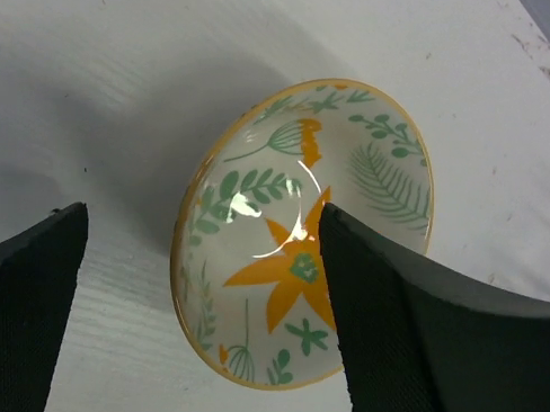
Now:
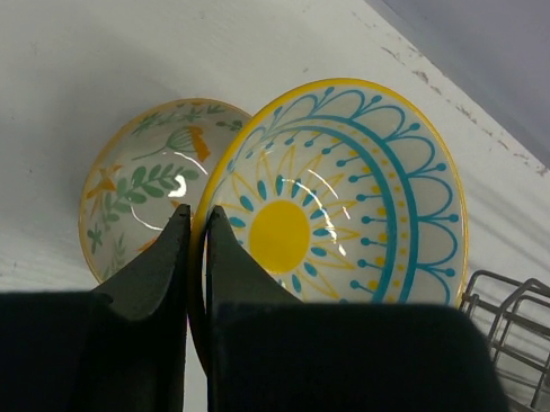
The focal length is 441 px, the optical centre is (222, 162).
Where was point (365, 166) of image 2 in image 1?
out of view
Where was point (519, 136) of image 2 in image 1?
out of view
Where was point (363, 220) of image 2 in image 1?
out of view
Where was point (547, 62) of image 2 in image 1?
out of view
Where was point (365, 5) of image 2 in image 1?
out of view
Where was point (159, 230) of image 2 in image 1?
[247, 257]
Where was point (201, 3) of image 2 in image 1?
out of view
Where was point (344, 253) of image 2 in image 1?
out of view
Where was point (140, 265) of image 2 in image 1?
on the gripper
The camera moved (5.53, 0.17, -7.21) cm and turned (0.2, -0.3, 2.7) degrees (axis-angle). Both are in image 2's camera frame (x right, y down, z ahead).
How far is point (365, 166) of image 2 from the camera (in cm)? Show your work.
Same point in image 1: out of view, so can't triangulate
Depth ≈ 19.2 cm
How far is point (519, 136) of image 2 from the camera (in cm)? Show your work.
Same point in image 1: out of view, so can't triangulate
Depth ≈ 45.4 cm
